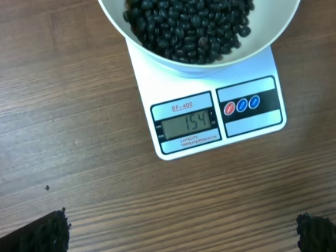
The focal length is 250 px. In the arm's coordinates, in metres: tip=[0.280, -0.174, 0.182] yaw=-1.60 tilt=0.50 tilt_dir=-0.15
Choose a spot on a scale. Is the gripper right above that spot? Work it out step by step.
Scale: pixel (148, 84)
Where the gripper would land: (178, 174)
Error right in the image ≈ -0.034 m
Error up in the image ≈ 0.096 m
Image right, in the arm's axes = (cos(yaw), sin(yaw)) = (cos(-1.60), sin(-1.60)) = (-0.029, -1.000)
Image up, in the arm's axes = (-sin(yaw), cos(yaw)) = (1.000, -0.029)
Move = error right * image right + error up * image up = -0.034 * (-0.029, -1.000) + 0.096 * (1.000, -0.029) = (0.097, 0.031) m
Goal = tip + move = (0.280, -0.174) + (0.097, 0.031) = (0.377, -0.143) m
Length of the move = sqrt(0.097^2 + 0.031^2) = 0.102 m
Lined up (within 0.02 m)? 0.102 >= 0.02, so no
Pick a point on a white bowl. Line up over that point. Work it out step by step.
White bowl: pixel (274, 34)
Where the gripper would land: (178, 174)
Error right in the image ≈ 0.072 m
Error up in the image ≈ 0.119 m
Image right, in the arm's axes = (cos(yaw), sin(yaw)) = (cos(-1.60), sin(-1.60)) = (-0.029, -1.000)
Image up, in the arm's axes = (-sin(yaw), cos(yaw)) = (1.000, -0.029)
Move = error right * image right + error up * image up = 0.072 * (-0.029, -1.000) + 0.119 * (1.000, -0.029) = (0.117, -0.075) m
Goal = tip + move = (0.280, -0.174) + (0.117, -0.075) = (0.397, -0.249) m
Length of the move = sqrt(0.117^2 + (-0.075)^2) = 0.139 m
Lined up already (within 0.02 m)? 0.139 >= 0.02, so no
